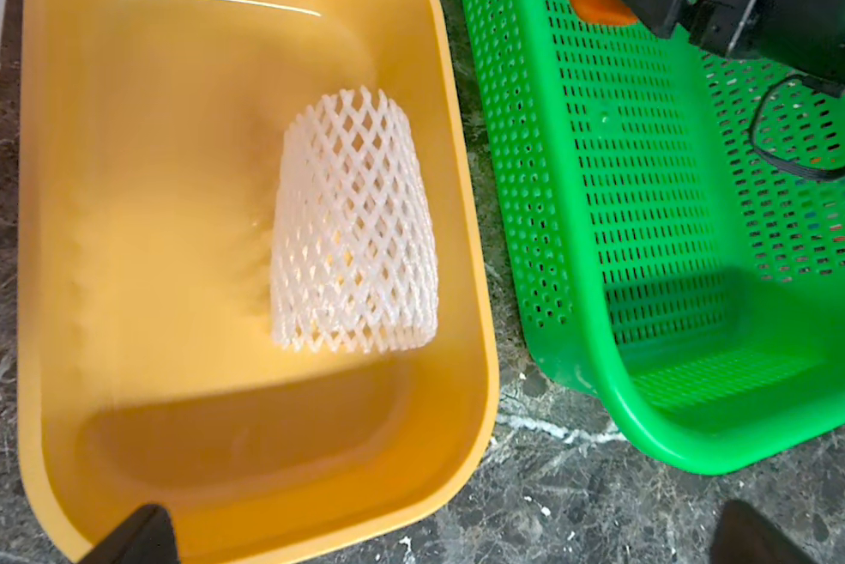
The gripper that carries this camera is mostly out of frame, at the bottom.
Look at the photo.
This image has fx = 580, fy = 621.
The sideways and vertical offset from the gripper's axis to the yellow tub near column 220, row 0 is 0.108 m to the left and 0.043 m up.
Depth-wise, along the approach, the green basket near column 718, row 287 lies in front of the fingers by 0.275 m.
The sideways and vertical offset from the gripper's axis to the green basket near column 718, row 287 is 0.197 m to the right and 0.143 m down.
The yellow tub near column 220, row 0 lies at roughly 0.288 m from the camera.
